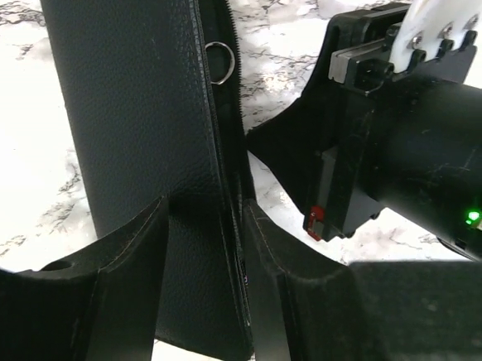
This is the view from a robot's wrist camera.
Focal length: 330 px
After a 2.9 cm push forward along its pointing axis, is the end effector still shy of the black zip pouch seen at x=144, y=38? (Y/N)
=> Y.
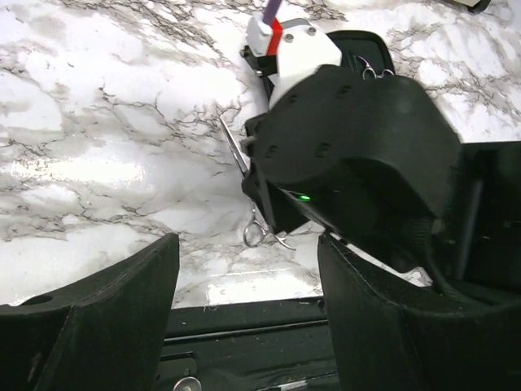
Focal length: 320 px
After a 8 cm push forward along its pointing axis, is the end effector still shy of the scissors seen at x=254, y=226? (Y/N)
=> Y.
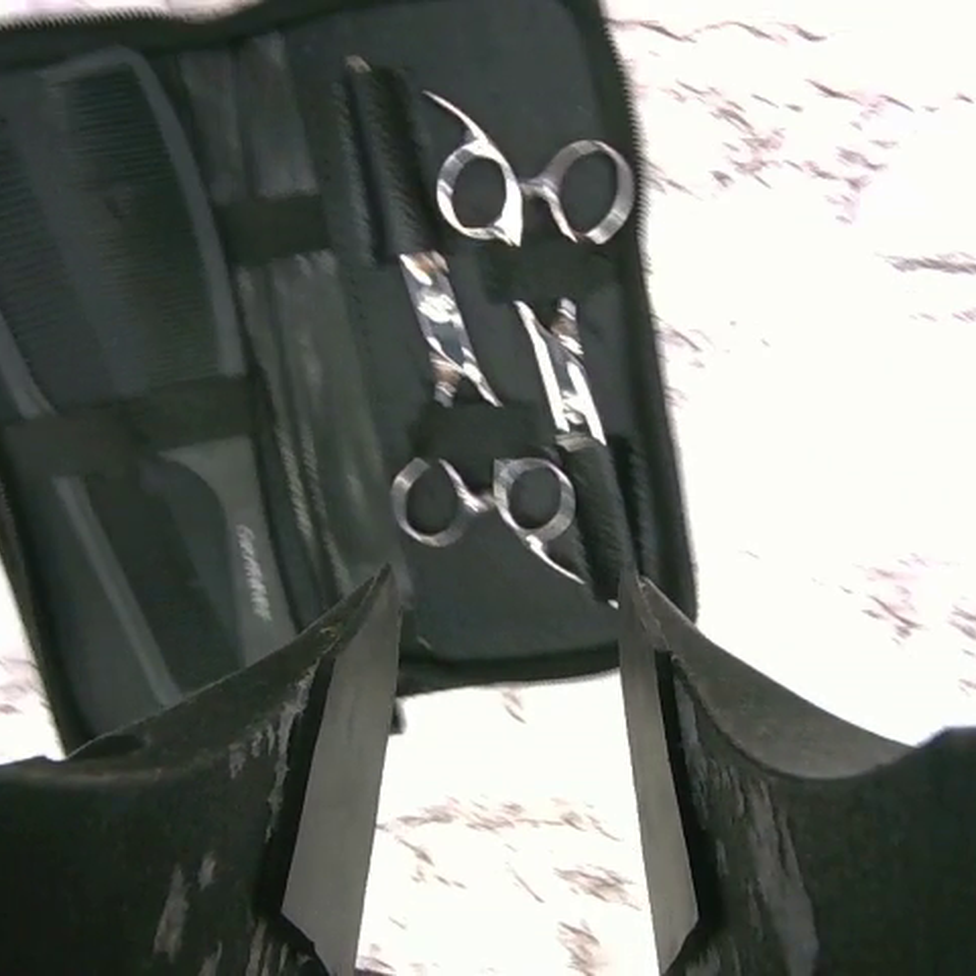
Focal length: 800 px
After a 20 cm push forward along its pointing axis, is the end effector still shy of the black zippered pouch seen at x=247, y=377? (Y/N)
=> N.
